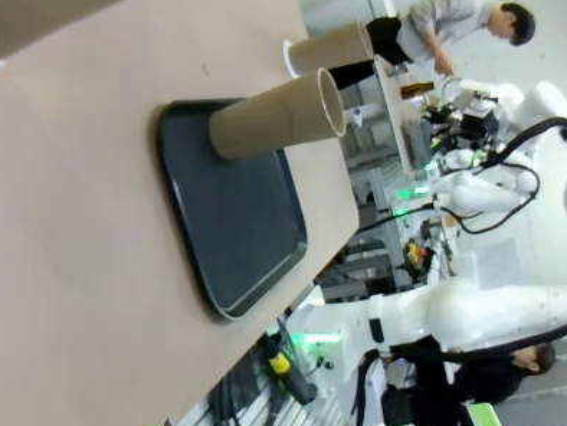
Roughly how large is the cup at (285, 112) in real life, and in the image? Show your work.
Actual size: about 17.3 cm
Opposite edges: (209, 131), (340, 100)
Size in the image = sqrt((340 - 209)^2 + (131 - 100)^2) = 135 px
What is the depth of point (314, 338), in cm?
110.9
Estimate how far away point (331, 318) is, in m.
1.12
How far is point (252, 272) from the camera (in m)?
0.69
